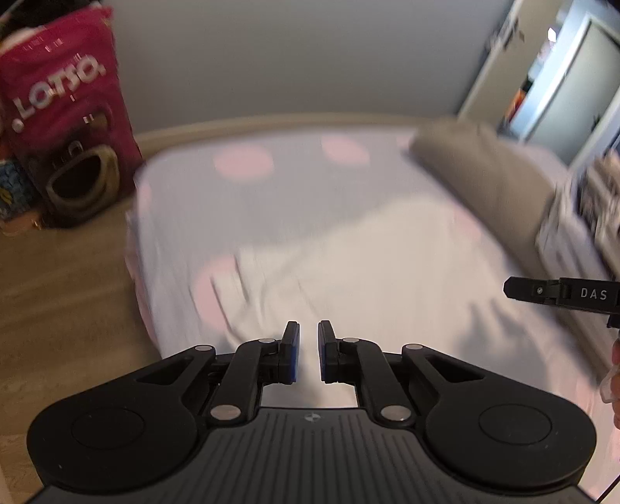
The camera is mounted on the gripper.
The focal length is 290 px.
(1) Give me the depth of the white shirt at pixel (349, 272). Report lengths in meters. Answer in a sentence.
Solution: The camera is separated from the white shirt at pixel (349, 272) by 0.262m.
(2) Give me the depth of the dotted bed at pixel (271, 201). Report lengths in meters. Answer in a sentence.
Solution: The camera is separated from the dotted bed at pixel (271, 201) by 0.322m.
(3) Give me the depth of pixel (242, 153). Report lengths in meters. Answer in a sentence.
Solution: The camera is separated from pixel (242, 153) by 0.368m.
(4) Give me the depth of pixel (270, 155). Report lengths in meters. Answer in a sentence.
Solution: The camera is separated from pixel (270, 155) by 0.375m.
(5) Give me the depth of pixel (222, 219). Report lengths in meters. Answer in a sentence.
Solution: The camera is separated from pixel (222, 219) by 0.294m.
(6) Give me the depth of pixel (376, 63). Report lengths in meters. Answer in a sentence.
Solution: The camera is separated from pixel (376, 63) by 1.143m.
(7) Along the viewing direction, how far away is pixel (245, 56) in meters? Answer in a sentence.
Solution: The distance between the lens and pixel (245, 56) is 0.879m.
